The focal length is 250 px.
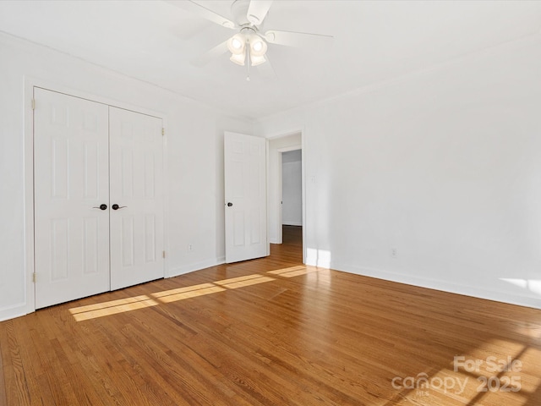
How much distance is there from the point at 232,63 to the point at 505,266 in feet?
12.1

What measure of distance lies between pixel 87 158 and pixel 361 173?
350 centimetres

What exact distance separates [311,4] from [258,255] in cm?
378

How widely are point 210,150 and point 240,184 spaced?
0.78 m

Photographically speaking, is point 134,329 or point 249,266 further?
point 249,266

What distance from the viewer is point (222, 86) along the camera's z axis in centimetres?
350

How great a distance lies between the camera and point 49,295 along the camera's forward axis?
2615mm

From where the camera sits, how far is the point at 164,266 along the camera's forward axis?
358 centimetres

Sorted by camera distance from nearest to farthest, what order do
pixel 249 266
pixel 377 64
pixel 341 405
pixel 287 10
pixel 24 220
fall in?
pixel 341 405 < pixel 287 10 < pixel 24 220 < pixel 377 64 < pixel 249 266

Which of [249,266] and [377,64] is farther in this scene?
[249,266]

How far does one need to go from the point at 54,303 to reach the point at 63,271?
0.33m

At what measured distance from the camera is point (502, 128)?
8.67ft

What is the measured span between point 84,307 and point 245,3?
3193 mm

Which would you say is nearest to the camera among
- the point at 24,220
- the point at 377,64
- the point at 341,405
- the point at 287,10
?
the point at 341,405

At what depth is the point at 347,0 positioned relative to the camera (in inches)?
77.5

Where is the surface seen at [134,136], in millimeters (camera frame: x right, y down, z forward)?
(-1766, -864, 3281)

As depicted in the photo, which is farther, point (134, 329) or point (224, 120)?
point (224, 120)

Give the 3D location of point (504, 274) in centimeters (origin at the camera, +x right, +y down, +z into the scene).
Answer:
(244, 74, 263)

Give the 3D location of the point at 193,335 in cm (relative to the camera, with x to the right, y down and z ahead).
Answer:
(-62, 107, 204)

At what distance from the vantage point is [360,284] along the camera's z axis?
3238 millimetres

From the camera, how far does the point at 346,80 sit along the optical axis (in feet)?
11.1

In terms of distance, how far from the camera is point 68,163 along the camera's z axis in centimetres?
273

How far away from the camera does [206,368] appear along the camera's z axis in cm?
164
